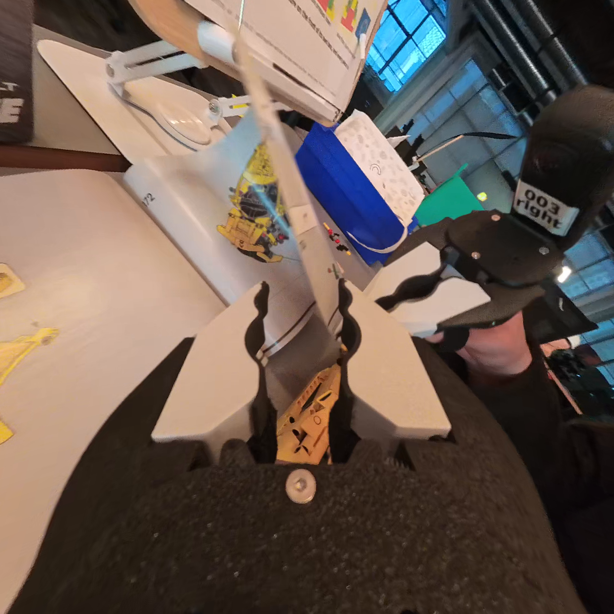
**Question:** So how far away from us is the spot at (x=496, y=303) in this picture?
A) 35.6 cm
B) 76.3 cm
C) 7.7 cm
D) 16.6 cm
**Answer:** D)

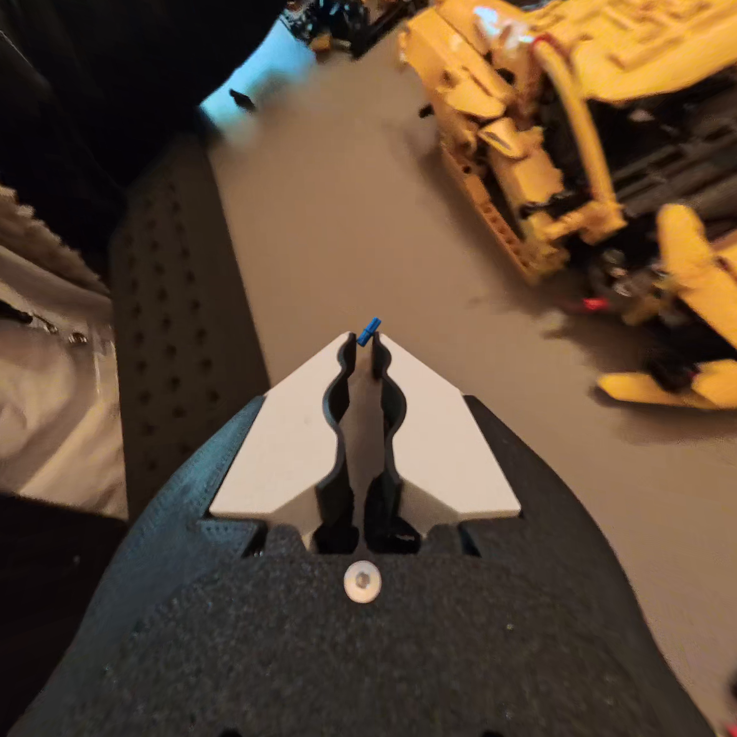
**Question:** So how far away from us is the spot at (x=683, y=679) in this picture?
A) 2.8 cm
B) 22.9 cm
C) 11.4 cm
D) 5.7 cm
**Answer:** C)

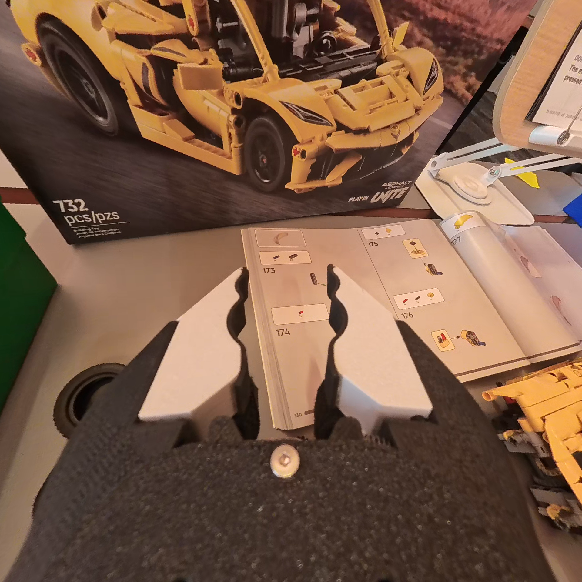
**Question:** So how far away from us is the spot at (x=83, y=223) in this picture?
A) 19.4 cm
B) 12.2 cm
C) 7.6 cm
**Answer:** A)

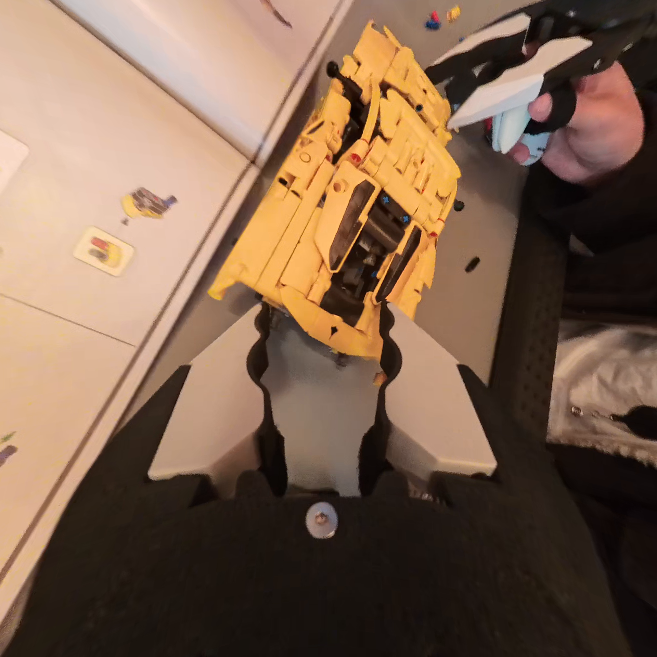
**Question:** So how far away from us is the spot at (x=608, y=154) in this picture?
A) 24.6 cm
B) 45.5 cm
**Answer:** A)

